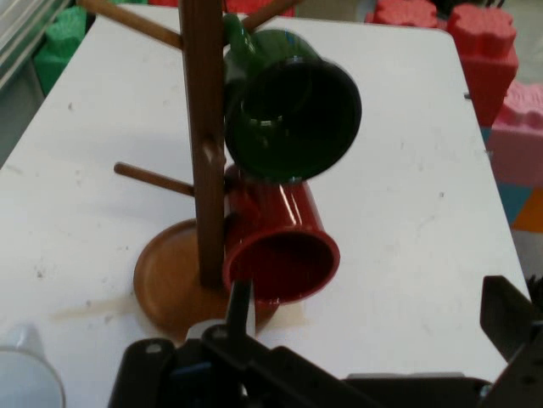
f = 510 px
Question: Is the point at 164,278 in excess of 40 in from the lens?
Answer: no

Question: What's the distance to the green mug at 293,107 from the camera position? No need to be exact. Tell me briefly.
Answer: About 16 in from the camera.

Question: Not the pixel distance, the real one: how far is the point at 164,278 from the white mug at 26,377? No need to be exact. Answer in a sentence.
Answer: That's roughly 6 in.

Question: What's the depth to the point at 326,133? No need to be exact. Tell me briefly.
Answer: Depth: 14 in.

